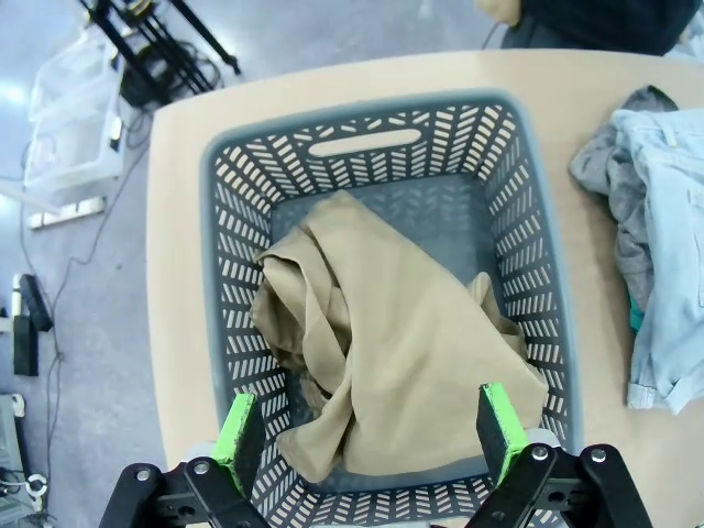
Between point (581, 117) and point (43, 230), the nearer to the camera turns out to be point (581, 117).
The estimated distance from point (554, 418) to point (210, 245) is 10.0 in.
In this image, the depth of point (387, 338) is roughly 8.9 in.
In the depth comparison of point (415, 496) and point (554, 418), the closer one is point (554, 418).
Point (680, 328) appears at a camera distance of 9.7 in.
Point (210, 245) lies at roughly 9.7 in from the camera.
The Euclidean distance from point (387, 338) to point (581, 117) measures 12.7 in.
